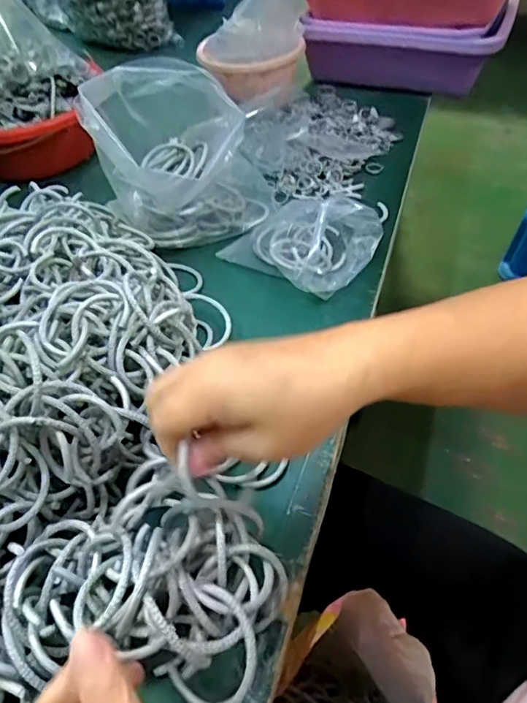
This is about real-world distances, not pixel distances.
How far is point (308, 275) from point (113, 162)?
0.706 feet

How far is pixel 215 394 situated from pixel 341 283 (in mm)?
303

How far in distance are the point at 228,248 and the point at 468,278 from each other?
1.230 metres

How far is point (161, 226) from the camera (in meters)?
0.565

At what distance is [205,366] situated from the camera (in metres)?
0.260

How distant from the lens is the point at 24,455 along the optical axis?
34.0 centimetres

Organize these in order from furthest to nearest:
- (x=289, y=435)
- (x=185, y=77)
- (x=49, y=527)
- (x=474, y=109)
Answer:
(x=474, y=109), (x=185, y=77), (x=49, y=527), (x=289, y=435)

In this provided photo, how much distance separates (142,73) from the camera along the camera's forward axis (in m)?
0.501

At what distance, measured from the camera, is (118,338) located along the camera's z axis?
1.208ft

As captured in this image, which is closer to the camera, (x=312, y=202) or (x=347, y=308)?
(x=347, y=308)

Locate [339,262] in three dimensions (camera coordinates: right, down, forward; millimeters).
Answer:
(79, -92, 541)

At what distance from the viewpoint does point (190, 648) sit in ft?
0.880

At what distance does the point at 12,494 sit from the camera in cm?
32.6

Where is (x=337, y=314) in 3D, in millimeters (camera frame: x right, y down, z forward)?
(71, -35, 502)

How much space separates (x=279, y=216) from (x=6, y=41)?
427 mm

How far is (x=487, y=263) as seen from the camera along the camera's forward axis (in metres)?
1.593

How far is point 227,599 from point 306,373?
0.131 metres

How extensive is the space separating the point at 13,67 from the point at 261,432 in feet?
2.045

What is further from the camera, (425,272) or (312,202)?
(425,272)

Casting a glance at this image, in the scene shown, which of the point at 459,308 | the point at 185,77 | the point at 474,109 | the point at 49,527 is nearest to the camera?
the point at 459,308

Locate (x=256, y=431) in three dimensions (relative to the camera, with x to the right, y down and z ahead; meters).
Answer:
(-0.003, 0.039, 0.254)

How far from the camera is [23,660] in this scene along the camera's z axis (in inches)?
10.93

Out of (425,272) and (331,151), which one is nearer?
(331,151)
